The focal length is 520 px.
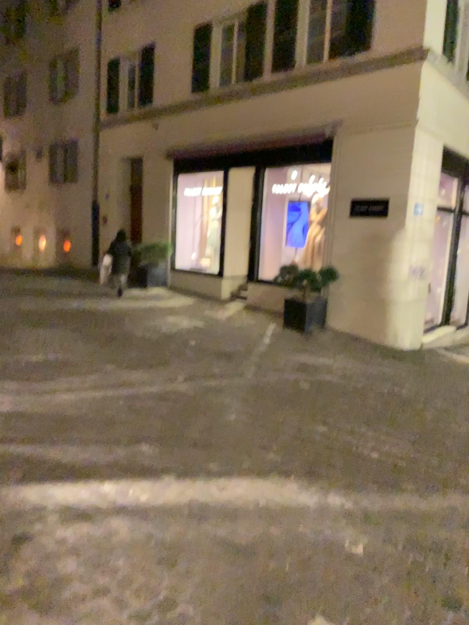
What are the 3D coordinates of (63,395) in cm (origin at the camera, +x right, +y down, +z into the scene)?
(-146, 77, 446)

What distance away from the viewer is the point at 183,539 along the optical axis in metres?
2.41

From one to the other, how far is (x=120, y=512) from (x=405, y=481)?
1952 millimetres

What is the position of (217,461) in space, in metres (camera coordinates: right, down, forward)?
(-0.11, 1.03, 3.44)

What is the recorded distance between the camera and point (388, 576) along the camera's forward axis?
2.31 metres

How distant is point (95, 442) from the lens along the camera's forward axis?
3.52 meters

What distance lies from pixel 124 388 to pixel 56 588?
115 inches

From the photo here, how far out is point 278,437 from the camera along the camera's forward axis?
4109 mm

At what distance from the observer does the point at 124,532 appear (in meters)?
2.42

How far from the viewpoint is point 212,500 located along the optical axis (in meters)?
2.85

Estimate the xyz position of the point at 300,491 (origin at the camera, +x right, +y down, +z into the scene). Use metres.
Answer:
(0.40, 1.11, 3.12)

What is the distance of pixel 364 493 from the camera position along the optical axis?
10.5ft

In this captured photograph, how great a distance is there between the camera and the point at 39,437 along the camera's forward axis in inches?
138

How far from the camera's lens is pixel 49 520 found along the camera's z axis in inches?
97.2

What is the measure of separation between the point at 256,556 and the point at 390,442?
236 cm

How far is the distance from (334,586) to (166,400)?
2.69 metres
